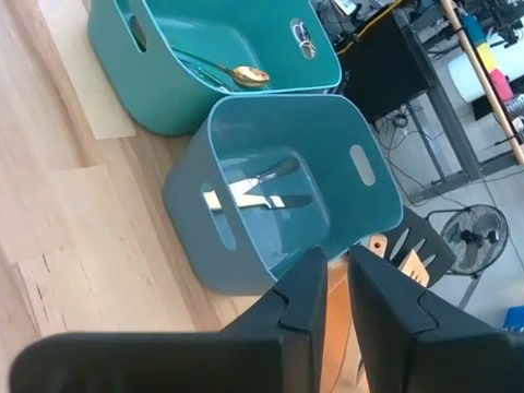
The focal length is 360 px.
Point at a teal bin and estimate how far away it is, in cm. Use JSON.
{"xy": [266, 36], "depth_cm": 52.8}
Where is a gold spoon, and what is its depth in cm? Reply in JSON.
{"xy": [248, 75], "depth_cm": 49.7}
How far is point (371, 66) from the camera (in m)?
2.41
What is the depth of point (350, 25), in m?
2.70
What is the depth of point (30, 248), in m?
0.27
